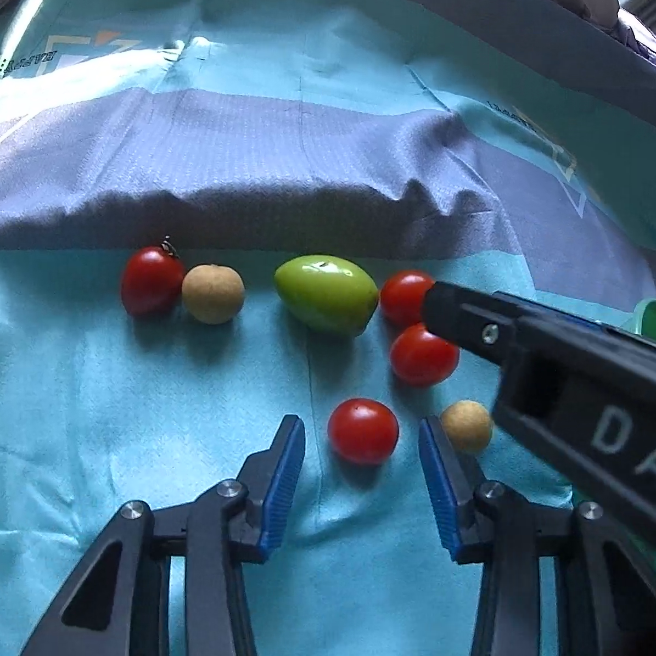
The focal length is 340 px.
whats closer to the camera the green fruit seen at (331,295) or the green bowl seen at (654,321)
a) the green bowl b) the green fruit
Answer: b) the green fruit
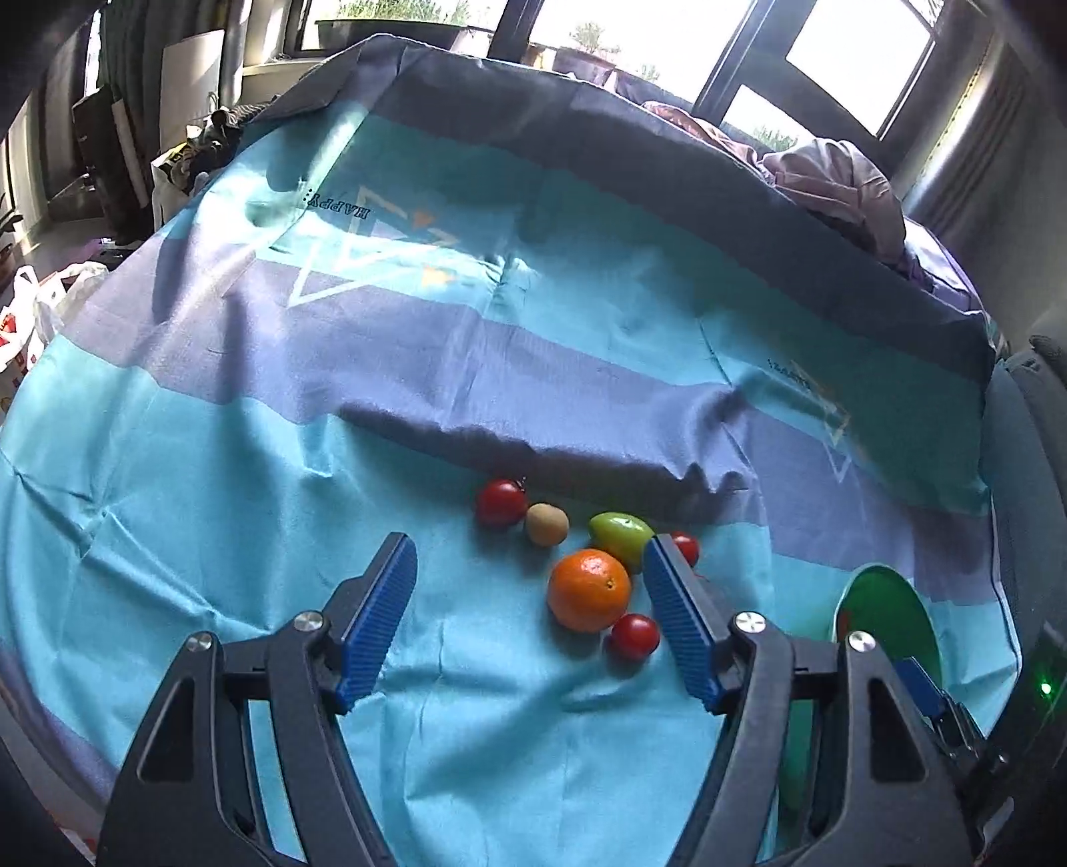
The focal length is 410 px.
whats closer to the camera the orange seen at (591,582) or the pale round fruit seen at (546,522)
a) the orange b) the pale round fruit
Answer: a) the orange
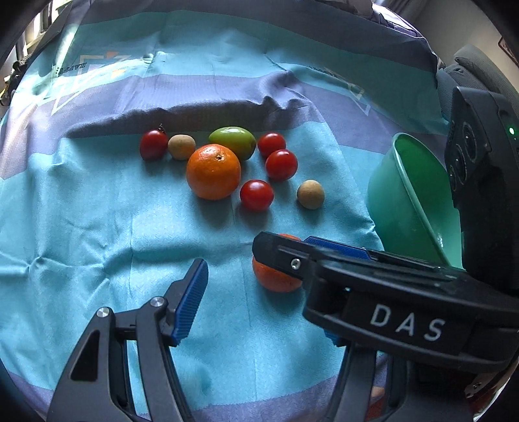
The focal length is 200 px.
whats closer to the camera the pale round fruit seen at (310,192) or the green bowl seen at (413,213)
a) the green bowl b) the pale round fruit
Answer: a) the green bowl
